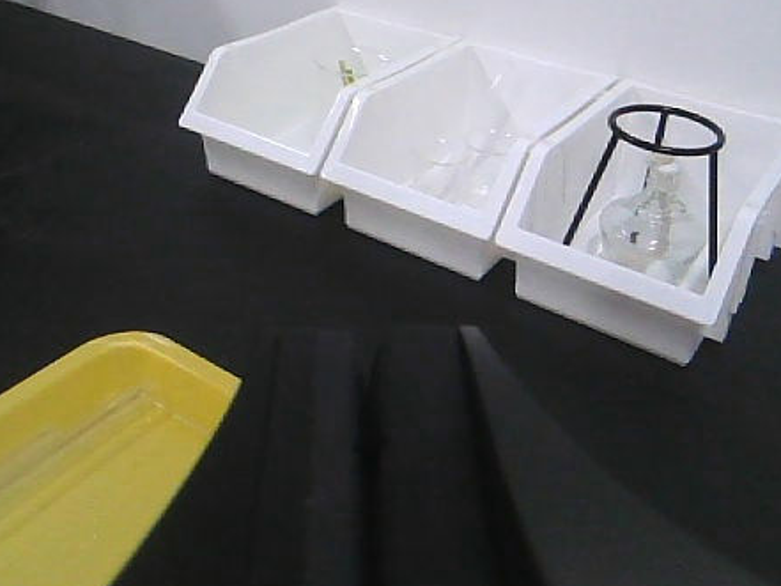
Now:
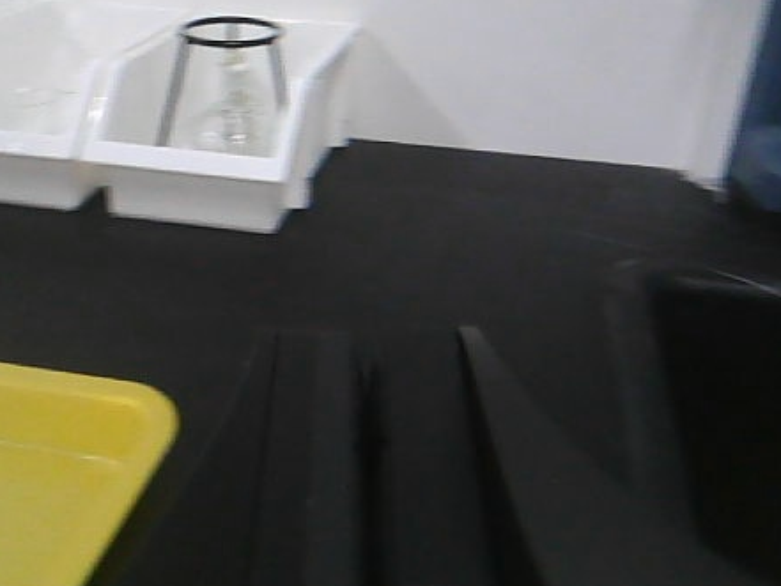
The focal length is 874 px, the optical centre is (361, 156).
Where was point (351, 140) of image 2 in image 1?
[776, 250]
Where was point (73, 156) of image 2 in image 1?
[489, 238]
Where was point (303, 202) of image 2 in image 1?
[722, 336]
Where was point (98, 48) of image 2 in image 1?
[513, 100]
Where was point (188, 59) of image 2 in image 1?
[618, 153]
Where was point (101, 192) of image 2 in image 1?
[510, 267]
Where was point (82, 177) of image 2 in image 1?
[493, 253]
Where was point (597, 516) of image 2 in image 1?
on the gripper
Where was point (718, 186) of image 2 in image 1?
out of view
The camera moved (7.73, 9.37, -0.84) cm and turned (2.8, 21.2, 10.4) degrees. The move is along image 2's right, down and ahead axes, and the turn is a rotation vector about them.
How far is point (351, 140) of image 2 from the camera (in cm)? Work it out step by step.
Same point in image 1: (776, 250)
Lens distortion: small
Corrected for the turn = (776, 250) rotated by (-2.8, -21.2, -10.4) degrees = (440, 241)
Parallax in y = 241 - 140 = 101 px
Pixels from centre = 241 - 156 = 85 px
Depth = (focal length · move down - pixels from centre · move ahead) / parallax = (874 · 9.37 - 85 · (-0.84)) / 101 = (8189.38 - (-71.4)) / 101 = 8260.78 / 101 = 81.8 cm
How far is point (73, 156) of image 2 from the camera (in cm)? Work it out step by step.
Same point in image 1: (489, 238)
Lens distortion: small
Corrected for the turn = (489, 238) rotated by (-2.8, -21.2, -10.4) degrees = (180, 288)
Parallax in y = 288 - 156 = 132 px
Pixels from centre = 288 - 156 = 132 px
Depth = (focal length · move down - pixels from centre · move ahead) / parallax = (874 · 9.37 - 132 · (-0.84)) / 132 = (8189.38 - (-110.88)) / 132 = 8300.26 / 132 = 62.9 cm
